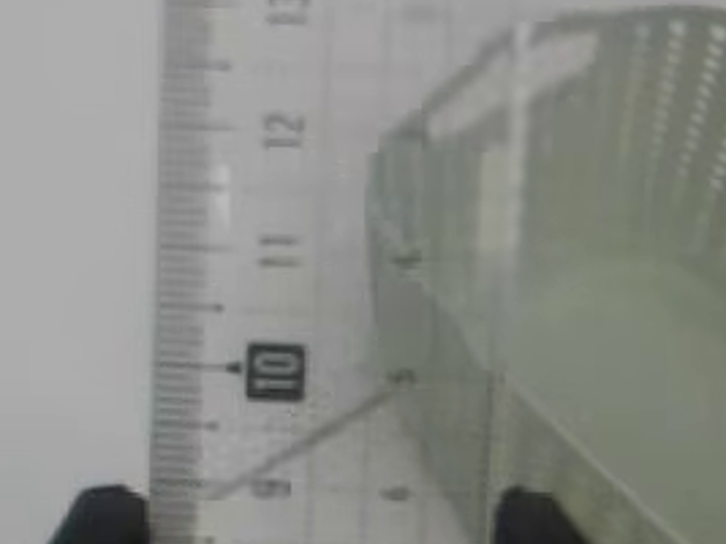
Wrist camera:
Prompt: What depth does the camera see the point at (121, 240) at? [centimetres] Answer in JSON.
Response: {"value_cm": 45.2}

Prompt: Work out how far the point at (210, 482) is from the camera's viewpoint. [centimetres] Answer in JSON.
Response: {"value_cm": 11.3}

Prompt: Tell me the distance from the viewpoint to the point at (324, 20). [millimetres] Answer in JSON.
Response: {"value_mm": 109}

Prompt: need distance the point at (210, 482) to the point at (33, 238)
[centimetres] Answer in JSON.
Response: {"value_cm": 35.3}

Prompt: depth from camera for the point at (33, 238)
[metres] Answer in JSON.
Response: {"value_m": 0.450}

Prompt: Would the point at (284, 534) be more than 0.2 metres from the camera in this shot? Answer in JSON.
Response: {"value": false}

